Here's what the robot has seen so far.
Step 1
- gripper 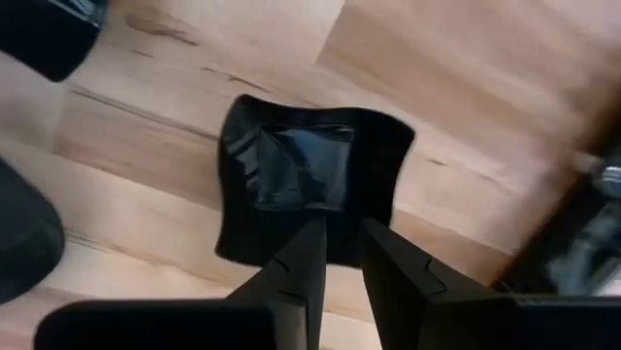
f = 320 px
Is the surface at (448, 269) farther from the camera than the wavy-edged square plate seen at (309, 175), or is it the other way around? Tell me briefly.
The wavy-edged square plate seen at (309, 175), by depth.
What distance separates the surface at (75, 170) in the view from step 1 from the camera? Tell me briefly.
Looks like 16.7 cm.
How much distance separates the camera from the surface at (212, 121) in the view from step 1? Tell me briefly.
Maybe 16.7 cm.
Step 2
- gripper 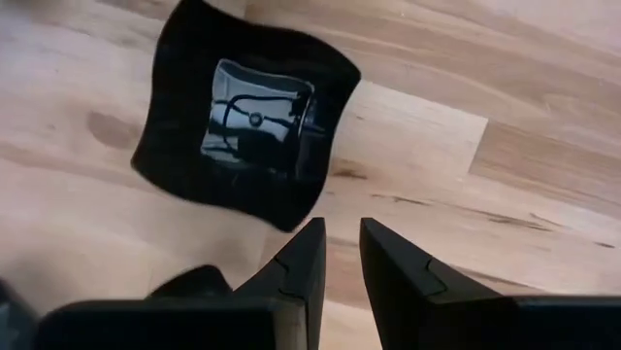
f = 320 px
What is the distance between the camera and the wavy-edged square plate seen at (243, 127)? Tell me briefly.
About 17.3 cm.
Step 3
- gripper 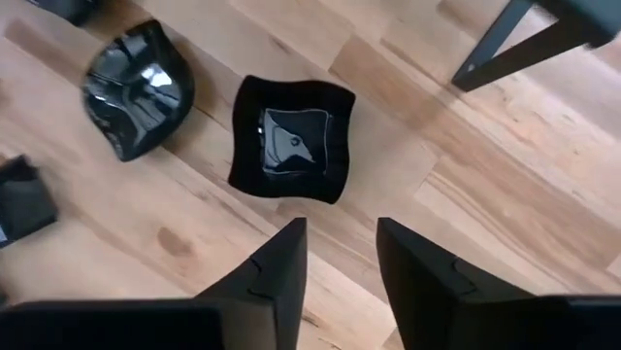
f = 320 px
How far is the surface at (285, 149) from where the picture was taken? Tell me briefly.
About 26.3 cm.
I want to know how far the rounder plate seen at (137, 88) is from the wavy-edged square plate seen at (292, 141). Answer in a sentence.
It comes to 12.9 cm.
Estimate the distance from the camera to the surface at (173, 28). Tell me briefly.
Approximately 26.3 cm.
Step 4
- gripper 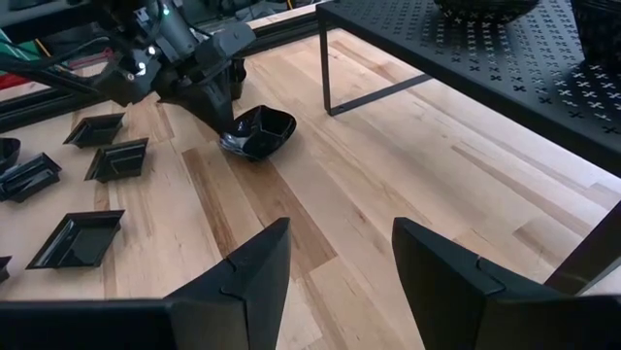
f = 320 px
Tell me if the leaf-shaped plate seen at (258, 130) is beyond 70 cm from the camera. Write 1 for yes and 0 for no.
0
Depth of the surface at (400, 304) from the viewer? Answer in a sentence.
Its depth is about 23.4 cm.
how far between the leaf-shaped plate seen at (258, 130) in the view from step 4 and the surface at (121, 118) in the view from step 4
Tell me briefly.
About 22.9 cm.
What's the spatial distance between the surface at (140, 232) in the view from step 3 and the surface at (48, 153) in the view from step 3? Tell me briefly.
roughly 10.7 cm
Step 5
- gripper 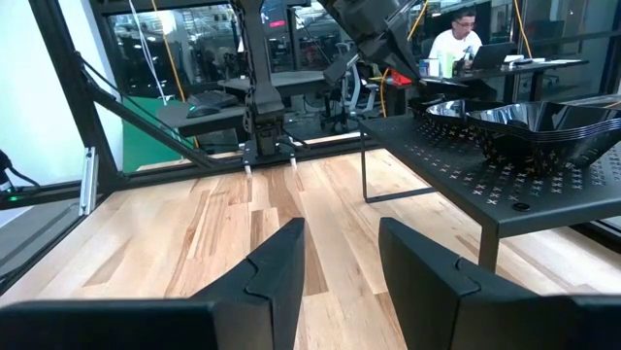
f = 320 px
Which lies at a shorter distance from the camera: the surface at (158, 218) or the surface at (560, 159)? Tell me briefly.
the surface at (560, 159)
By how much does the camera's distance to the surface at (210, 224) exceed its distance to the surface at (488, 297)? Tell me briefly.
by 45.9 cm
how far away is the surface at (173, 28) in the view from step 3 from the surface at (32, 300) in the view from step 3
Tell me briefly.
Around 27.7 cm.
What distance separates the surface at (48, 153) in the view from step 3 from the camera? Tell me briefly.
Approximately 27.4 cm.
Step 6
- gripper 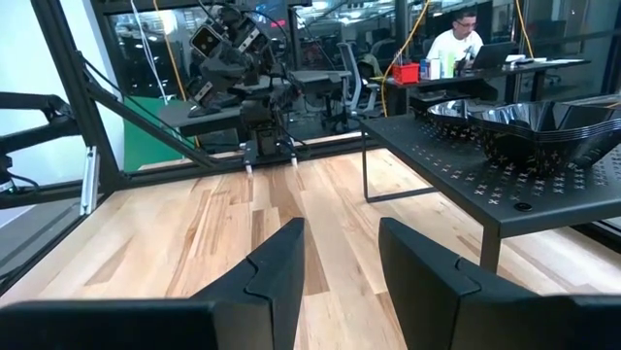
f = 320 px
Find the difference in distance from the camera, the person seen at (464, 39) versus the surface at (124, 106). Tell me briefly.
194.3 cm more distance.
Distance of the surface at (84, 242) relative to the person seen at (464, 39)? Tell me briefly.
About 290.7 cm, straight-line.
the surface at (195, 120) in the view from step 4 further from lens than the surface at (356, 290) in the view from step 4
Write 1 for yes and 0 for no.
1
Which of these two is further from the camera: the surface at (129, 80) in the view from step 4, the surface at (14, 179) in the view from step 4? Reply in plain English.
Looks like the surface at (14, 179) in the view from step 4.
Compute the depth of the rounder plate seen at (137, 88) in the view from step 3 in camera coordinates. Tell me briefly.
Maybe 24.5 cm.
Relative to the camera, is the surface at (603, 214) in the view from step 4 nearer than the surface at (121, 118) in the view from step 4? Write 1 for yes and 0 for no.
1
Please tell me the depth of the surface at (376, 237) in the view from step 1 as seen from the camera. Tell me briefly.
Close to 8.7 cm.
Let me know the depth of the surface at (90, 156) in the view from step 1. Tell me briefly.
Somewhere near 16.6 cm.
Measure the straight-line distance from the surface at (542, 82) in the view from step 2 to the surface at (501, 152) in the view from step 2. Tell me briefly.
approx 4.3 cm
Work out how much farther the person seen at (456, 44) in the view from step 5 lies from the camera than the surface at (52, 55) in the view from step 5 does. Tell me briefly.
200.6 cm, approximately.
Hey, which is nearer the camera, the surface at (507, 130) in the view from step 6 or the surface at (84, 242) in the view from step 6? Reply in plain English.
The surface at (507, 130) in the view from step 6, I think.
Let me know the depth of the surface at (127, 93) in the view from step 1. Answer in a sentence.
The camera is 15.4 cm from the surface at (127, 93) in the view from step 1.
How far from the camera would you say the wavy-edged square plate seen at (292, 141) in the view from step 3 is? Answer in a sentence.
It's about 26.2 cm away.
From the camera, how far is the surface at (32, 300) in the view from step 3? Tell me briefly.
Roughly 28.5 cm.
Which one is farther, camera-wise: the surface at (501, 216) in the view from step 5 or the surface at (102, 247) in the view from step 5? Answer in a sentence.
I'd go with the surface at (102, 247) in the view from step 5.
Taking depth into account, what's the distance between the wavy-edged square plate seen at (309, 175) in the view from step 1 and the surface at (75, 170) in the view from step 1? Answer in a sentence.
It comes to 12.7 cm.
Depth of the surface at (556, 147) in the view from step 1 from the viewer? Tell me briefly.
Somewhere near 20.4 cm.
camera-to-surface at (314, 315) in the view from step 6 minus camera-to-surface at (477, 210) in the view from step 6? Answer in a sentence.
The surface at (314, 315) in the view from step 6 is 10.6 cm farther back.
